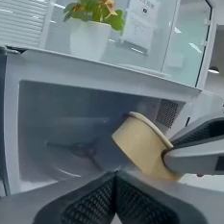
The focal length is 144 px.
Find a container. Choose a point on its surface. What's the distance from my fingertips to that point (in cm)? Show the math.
Where the fingertips would meet: at (127, 167), depth ≈ 11.0 cm
Container: at (140, 143), depth ≈ 16.0 cm
Forward = object depth − fingertip depth = 16.0 − 11.0 = 5.0 cm
Right of the fingertips ≈ 1.9 cm
Down from the fingertips ≈ -0.5 cm
Total distance = √(forward² + right² + down²) = √(5.0² + 1.9² + (-0.5)²) = 5.4 cm
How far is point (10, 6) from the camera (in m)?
0.595
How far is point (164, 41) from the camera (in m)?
1.331
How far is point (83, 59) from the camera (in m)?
0.151
